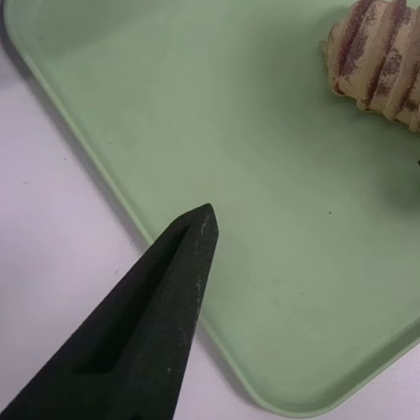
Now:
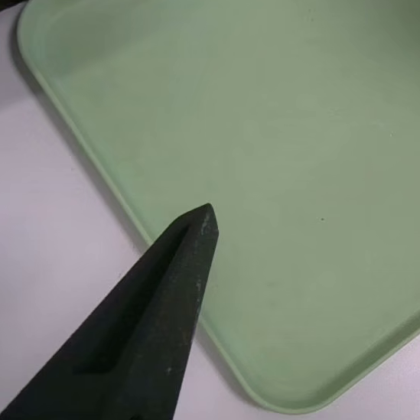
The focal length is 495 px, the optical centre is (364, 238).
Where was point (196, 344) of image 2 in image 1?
[197, 344]
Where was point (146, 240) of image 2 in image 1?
[145, 237]
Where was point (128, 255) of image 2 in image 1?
[127, 251]
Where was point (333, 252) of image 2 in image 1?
[340, 247]
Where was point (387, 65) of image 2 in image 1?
hidden
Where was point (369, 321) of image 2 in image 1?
[377, 320]
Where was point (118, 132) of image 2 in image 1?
[114, 119]
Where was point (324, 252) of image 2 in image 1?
[331, 247]
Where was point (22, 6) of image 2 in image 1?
out of view
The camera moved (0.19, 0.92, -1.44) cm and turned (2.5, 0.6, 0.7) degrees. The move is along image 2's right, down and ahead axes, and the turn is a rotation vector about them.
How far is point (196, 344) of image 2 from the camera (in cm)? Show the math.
Same point in image 1: (197, 344)
Lens distortion: small
Corrected for the turn = (197, 344) rotated by (-2.5, -0.6, -0.7) degrees = (191, 369)
Shift in y = 369 - 344 = 25 px
Pixels from centre = 369 - 238 = 131 px
Depth = (focal length * move down - pixels from centre * move ahead) / shift = (495 * 0.92 - 131 * (-1.44)) / 25 = (455.4 - (-188.64)) / 25 = 644.04 / 25 = 25.8 cm
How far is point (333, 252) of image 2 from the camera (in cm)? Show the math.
Same point in image 1: (340, 247)
Lens distortion: small
Corrected for the turn = (340, 247) rotated by (-2.5, -0.6, -0.7) degrees = (335, 269)
Shift in y = 269 - 252 = 17 px
Pixels from centre = 269 - 238 = 31 px
Depth = (focal length * move down - pixels from centre * move ahead) / shift = (495 * 0.92 - 31 * (-1.44)) / 17 = (455.4 - (-44.64)) / 17 = 500.04 / 17 = 29.4 cm
